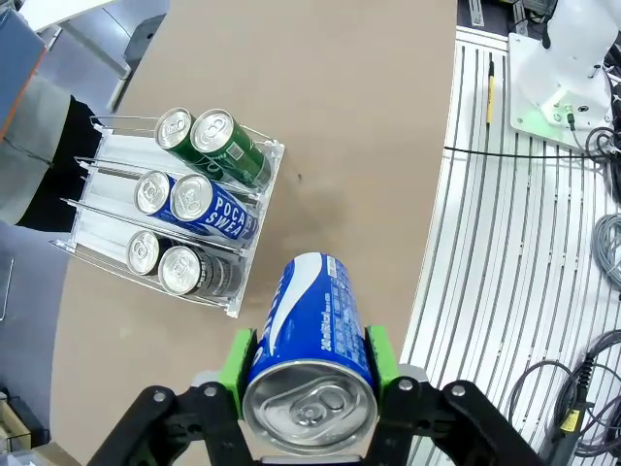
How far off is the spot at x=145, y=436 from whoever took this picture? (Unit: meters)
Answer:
0.081
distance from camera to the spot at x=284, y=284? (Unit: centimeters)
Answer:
17.5
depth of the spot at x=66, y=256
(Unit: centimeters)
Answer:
165.2
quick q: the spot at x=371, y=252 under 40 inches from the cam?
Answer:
Yes.
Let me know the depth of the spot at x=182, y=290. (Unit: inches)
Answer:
13.6
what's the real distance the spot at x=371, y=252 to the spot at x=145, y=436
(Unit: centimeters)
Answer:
37.8
